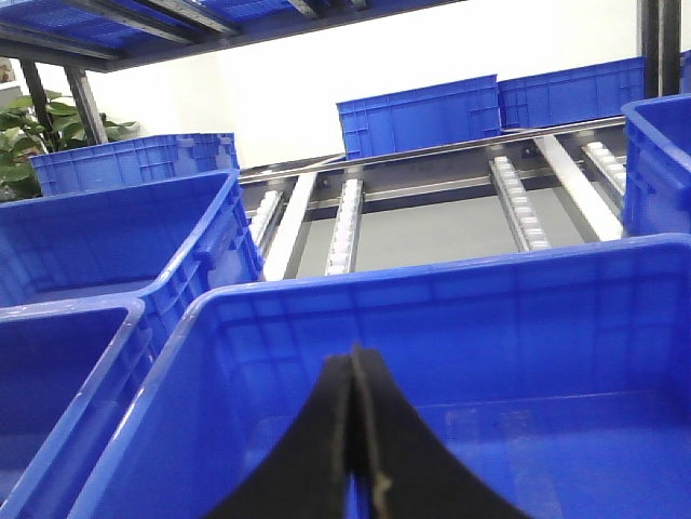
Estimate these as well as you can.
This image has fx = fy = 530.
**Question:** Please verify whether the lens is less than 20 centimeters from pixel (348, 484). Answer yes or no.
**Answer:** Yes

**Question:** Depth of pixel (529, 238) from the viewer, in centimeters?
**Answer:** Approximately 76 centimeters.

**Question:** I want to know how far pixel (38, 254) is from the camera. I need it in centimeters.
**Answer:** About 85 centimeters.

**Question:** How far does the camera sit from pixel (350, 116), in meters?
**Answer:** The camera is 1.34 meters from pixel (350, 116).

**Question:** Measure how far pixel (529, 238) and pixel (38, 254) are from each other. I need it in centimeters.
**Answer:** About 76 centimeters apart.

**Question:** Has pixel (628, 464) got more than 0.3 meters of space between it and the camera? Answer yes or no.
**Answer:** Yes

